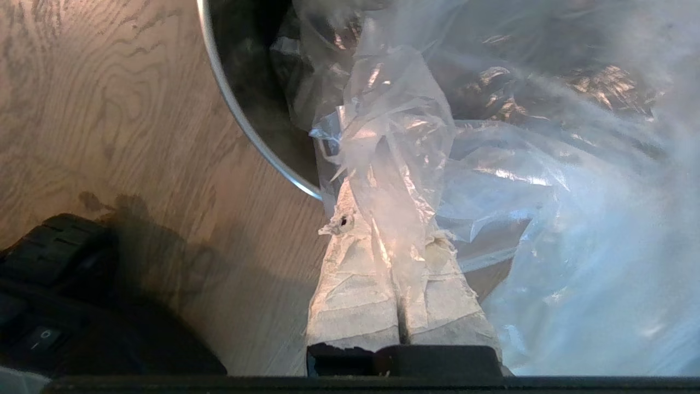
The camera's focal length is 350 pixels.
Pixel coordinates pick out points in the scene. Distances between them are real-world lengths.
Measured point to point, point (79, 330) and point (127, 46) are 333 millimetres apart.
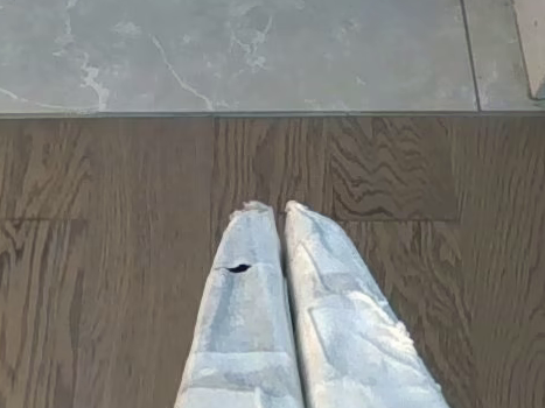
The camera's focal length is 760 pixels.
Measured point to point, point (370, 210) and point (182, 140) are 228 millimetres apart.
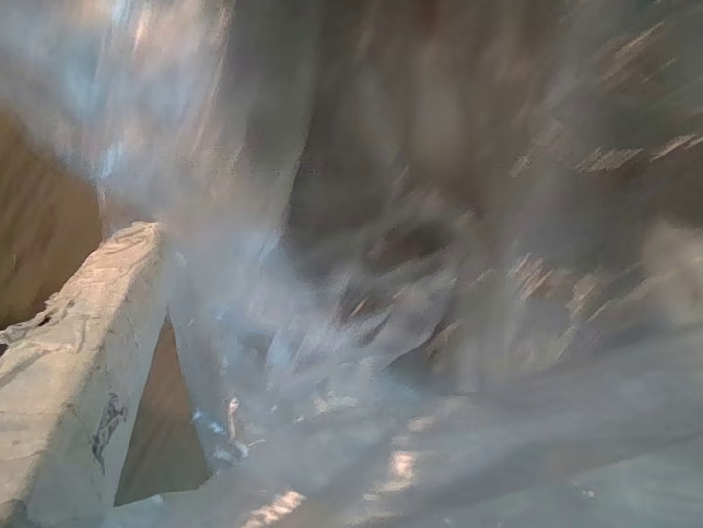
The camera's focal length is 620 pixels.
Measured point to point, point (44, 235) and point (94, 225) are 34 millimetres apart.
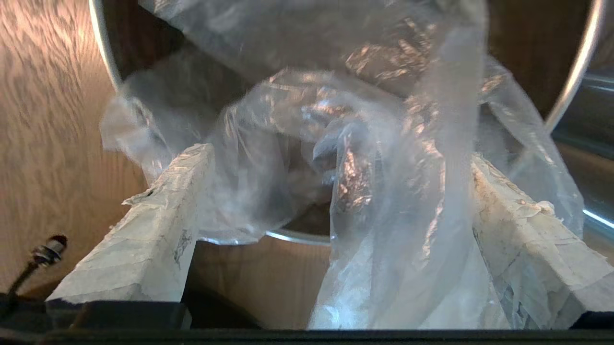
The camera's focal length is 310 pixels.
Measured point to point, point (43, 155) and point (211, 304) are 368 millimetres apart.
